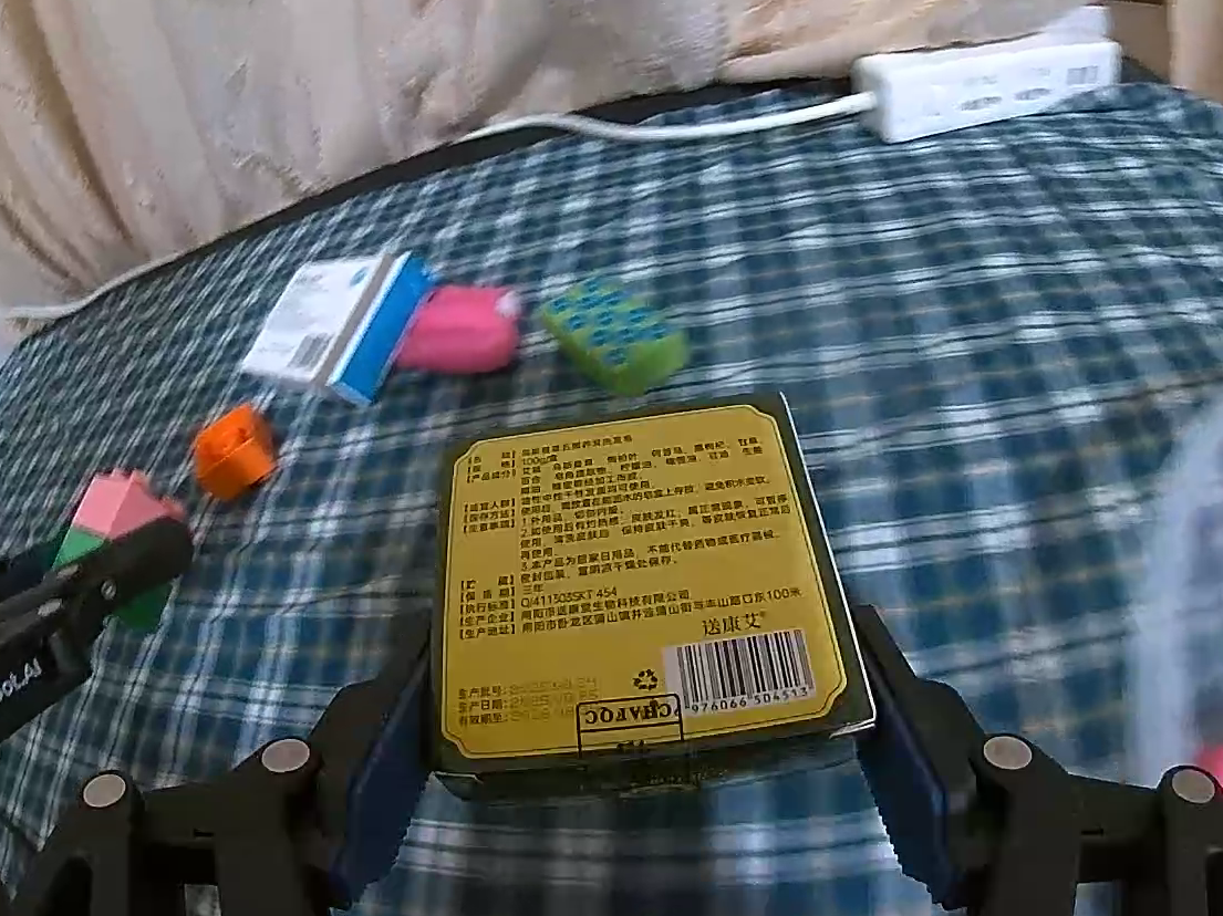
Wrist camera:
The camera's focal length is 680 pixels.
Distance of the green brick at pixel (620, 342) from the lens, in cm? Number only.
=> 24.3
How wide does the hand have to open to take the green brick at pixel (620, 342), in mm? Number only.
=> 35
